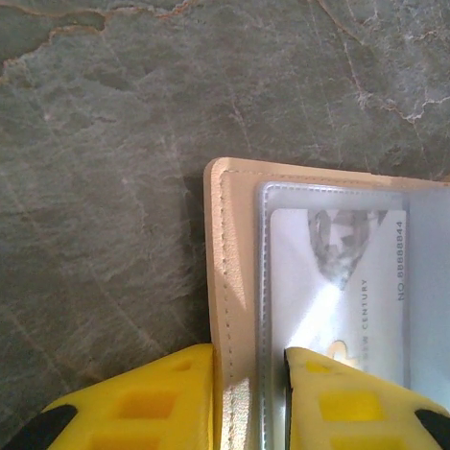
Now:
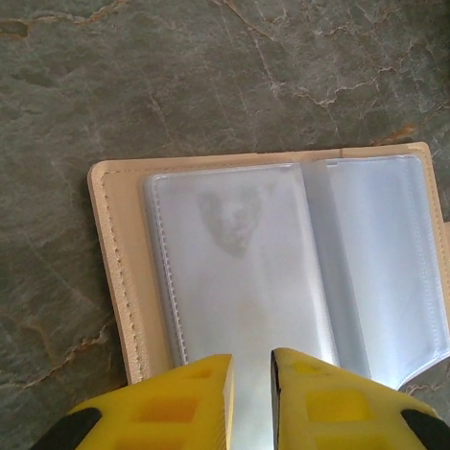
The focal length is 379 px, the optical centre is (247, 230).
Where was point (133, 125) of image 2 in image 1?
[213, 138]
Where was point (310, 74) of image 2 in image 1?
[398, 84]
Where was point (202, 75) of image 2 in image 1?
[288, 82]
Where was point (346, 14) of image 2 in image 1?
[438, 17]
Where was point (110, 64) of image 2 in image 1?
[192, 66]
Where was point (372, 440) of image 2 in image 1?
on the gripper
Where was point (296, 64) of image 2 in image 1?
[384, 73]
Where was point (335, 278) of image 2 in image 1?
[420, 322]
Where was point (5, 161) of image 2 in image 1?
[72, 178]
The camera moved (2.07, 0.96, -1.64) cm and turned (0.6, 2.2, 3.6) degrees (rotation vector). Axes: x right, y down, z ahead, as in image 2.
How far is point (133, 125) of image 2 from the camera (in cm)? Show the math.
In image 1: (213, 138)
Lens distortion: small
Corrected for the turn = (213, 138) rotated by (-0.6, -2.2, -3.6) degrees = (193, 145)
Shift in x = 193 − 133 = 60 px
Pixels from centre = 193 − 247 = -54 px
Depth = (focal length × move right − pixels from centre × move ahead) ÷ shift = (379 × 2.07 − (-54) × (-1.64)) ÷ 60 = (784.53 − 88.56) ÷ 60 = 695.97 ÷ 60 = 11.6 cm
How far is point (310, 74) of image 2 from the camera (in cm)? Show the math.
In image 1: (398, 84)
Lens distortion: small
Corrected for the turn = (398, 84) rotated by (-0.6, -2.2, -3.6) degrees = (372, 82)
Shift in x = 372 − 310 = 62 px
Pixels from centre = 372 − 247 = 125 px
Depth = (focal length × move right − pixels from centre × move ahead) ÷ shift = (379 × 2.07 − 125 × (-1.64)) ÷ 62 = (784.53 − (-205)) ÷ 62 = 989.53 ÷ 62 = 16.0 cm
